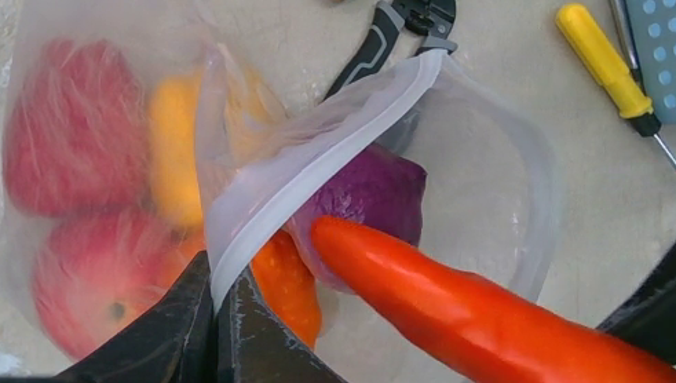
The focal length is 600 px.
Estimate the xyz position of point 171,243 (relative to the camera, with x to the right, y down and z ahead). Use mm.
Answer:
(-75, 23, 260)

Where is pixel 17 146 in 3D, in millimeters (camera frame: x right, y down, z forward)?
(-150, -21, 259)

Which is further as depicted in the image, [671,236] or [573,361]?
[671,236]

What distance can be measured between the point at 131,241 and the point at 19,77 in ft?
0.397

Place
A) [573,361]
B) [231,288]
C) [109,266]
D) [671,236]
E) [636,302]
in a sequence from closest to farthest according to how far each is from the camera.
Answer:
[231,288], [573,361], [636,302], [109,266], [671,236]

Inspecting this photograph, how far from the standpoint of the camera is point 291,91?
355 mm

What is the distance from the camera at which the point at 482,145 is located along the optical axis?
38.8 centimetres

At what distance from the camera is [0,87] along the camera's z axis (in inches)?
12.20

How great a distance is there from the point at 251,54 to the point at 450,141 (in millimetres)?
135

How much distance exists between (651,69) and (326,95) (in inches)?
8.13

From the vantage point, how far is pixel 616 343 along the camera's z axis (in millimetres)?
197

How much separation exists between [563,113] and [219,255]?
1.090 ft

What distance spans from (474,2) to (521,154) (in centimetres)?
10.1

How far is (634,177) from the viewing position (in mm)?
419

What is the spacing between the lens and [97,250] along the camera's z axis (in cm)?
25.7

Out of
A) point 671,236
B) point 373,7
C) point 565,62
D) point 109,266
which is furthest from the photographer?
point 671,236

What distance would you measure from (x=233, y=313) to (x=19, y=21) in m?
0.288

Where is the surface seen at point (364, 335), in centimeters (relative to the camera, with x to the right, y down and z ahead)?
(1.4, 8.9, 37.7)

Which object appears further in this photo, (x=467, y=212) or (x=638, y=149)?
(x=638, y=149)

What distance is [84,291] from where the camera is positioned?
0.253 metres

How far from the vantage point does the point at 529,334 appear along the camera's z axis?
7.08 inches

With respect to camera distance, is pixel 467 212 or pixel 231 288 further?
pixel 467 212

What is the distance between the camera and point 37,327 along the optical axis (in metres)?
0.324
